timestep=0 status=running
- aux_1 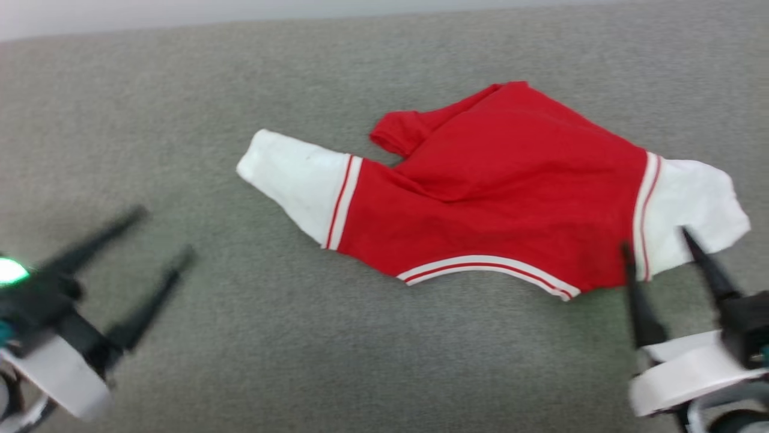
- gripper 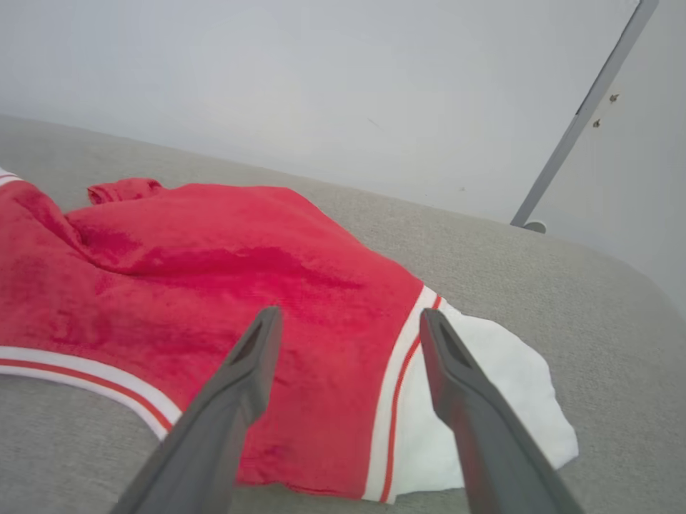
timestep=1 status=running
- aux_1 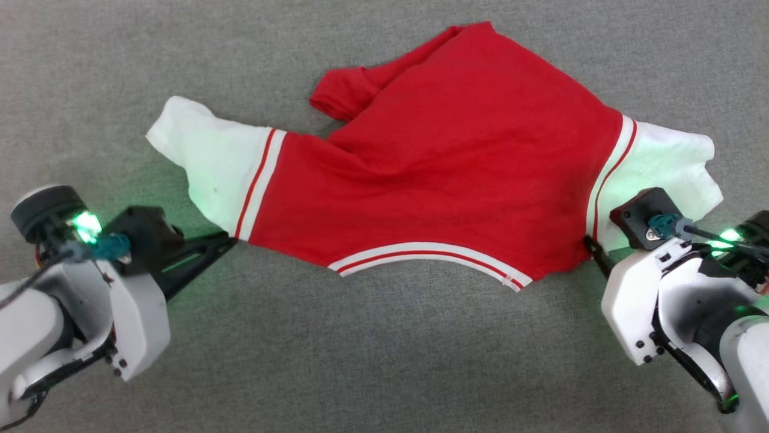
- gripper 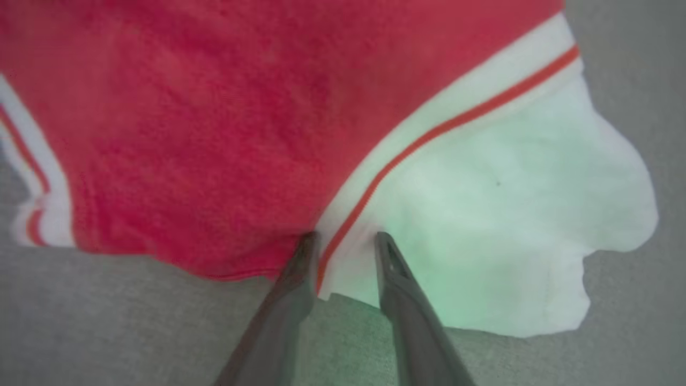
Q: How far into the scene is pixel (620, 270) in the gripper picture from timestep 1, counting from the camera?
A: 147 millimeters
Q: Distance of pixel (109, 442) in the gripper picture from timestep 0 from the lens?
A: 179 millimeters
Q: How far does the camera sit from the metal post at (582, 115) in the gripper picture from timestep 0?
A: 494 millimeters
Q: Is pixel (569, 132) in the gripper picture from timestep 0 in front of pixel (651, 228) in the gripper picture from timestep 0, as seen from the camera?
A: yes
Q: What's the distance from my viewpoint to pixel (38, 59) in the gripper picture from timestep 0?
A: 494 millimeters
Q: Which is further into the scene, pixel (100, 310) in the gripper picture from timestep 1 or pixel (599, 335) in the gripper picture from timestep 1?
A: pixel (599, 335) in the gripper picture from timestep 1
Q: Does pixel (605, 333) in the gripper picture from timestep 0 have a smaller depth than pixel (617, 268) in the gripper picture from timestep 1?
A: no
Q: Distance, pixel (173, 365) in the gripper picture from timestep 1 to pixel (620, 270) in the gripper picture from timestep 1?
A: 232 millimeters
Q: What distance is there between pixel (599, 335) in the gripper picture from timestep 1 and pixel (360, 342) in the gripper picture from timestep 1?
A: 142 millimeters
